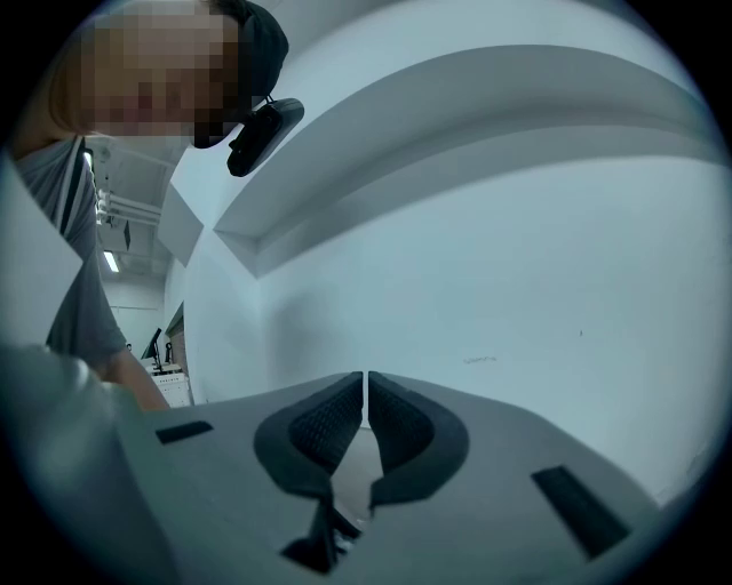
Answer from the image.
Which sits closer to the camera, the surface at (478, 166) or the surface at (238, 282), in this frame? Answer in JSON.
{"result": "surface at (478, 166)"}

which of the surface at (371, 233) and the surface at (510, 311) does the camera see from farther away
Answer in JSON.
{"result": "surface at (371, 233)"}

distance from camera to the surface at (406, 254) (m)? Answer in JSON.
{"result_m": 0.296}

